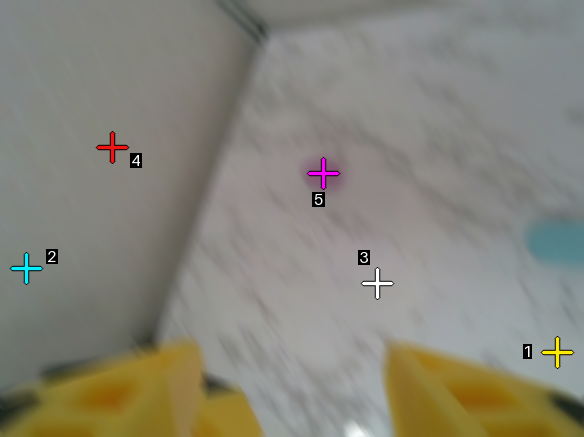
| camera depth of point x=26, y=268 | 0.570 meters |
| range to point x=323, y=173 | 0.532 meters |
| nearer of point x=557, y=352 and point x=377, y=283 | Point x=557, y=352 |
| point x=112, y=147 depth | 0.632 meters |
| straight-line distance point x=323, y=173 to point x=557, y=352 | 0.344 meters |
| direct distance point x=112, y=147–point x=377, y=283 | 0.504 meters |
